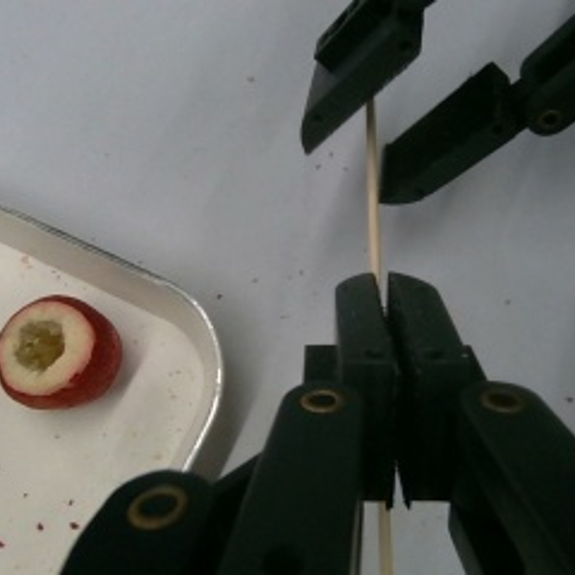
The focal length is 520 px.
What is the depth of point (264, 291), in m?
0.16
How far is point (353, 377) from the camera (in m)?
0.07
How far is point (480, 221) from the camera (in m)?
0.17
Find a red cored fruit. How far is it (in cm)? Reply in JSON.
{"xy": [58, 350], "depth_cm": 13.8}
